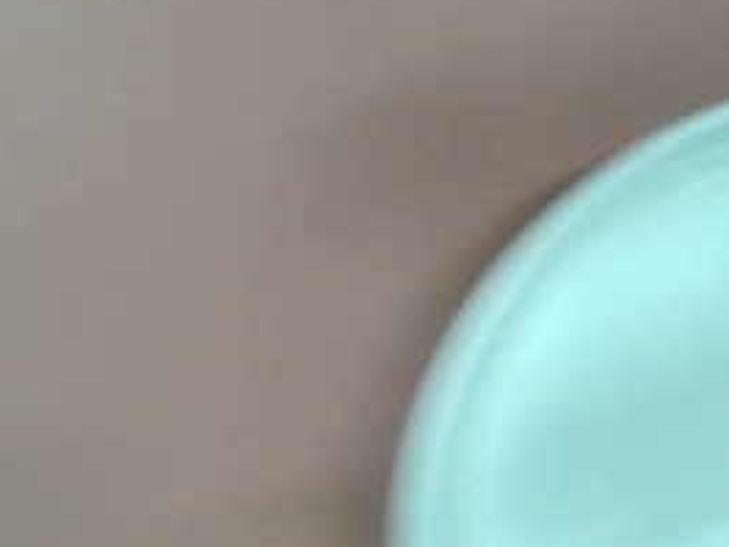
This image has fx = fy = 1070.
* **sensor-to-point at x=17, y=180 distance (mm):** 231
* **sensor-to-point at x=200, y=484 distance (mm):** 245
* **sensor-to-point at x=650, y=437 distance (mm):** 238
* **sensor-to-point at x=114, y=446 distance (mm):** 243
